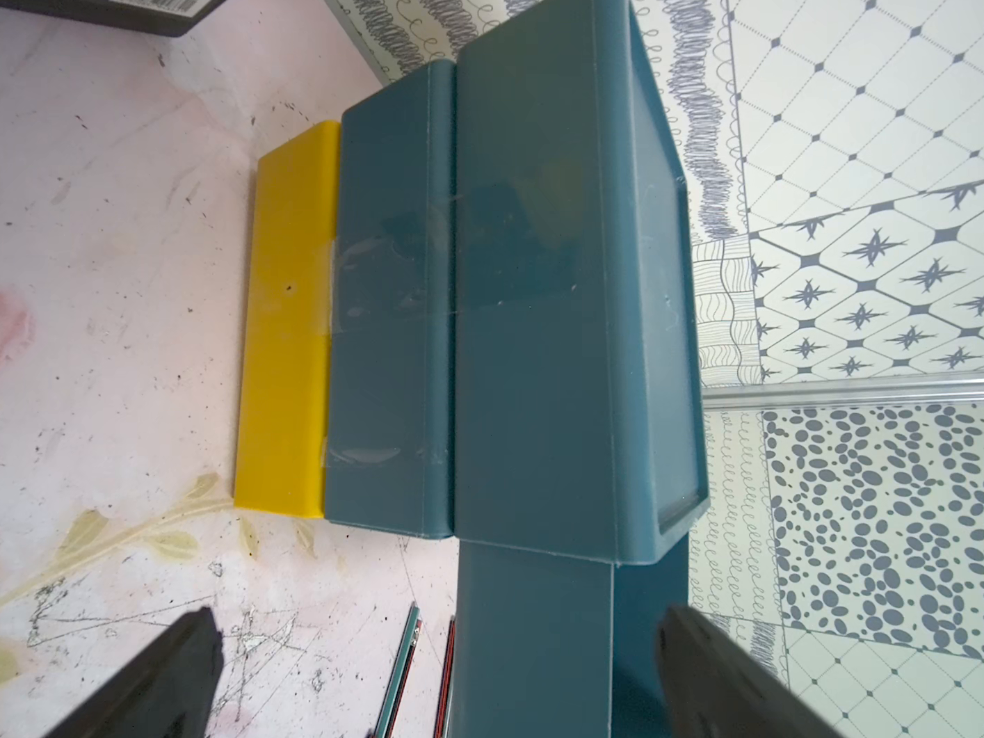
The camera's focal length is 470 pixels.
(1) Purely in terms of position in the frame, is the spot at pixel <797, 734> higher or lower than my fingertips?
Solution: lower
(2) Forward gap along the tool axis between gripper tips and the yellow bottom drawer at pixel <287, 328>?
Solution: 17.4 cm
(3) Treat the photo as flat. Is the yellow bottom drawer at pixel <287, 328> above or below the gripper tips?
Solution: above
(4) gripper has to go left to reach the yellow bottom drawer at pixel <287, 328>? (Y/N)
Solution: Y
